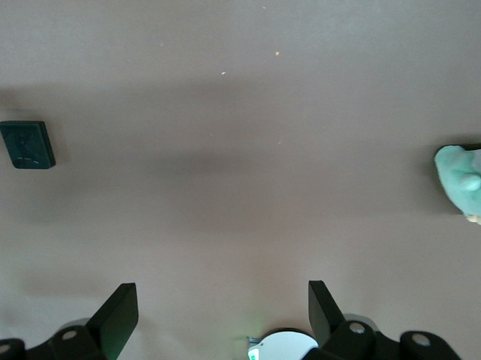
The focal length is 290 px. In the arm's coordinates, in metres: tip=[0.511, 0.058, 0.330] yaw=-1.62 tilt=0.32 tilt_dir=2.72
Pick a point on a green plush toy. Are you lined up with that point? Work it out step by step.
Green plush toy: pixel (458, 165)
Where the gripper would land: (257, 135)
Error right in the picture ≈ 0.282 m
Error up in the picture ≈ -0.024 m
Picture right, in the arm's axes = (cos(yaw), sin(yaw)) = (cos(-1.62), sin(-1.62)) = (-0.049, -0.999)
Picture up, in the arm's axes = (-sin(yaw), cos(yaw)) = (0.999, -0.049)
Move = error right * picture right + error up * picture up = 0.282 * (-0.049, -0.999) + (-0.024) * (0.999, -0.049) = (-0.038, -0.281) m
Target = tip + move = (0.511, 0.058) + (-0.038, -0.281) = (0.473, -0.223) m
Distance to move = sqrt((-0.038)^2 + (-0.281)^2) = 0.284 m
Lined up (within 0.02 m)? 0.284 >= 0.02, so no
